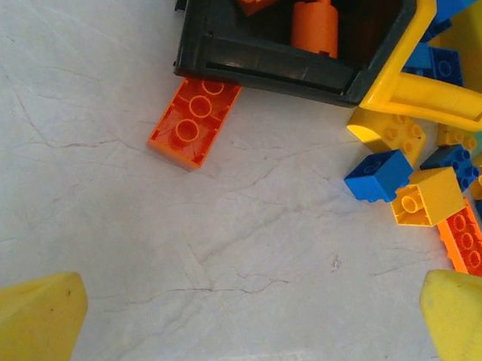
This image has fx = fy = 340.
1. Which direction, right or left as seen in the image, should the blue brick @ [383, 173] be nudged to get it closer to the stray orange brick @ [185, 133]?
left
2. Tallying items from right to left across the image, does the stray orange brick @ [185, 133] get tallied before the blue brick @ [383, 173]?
no
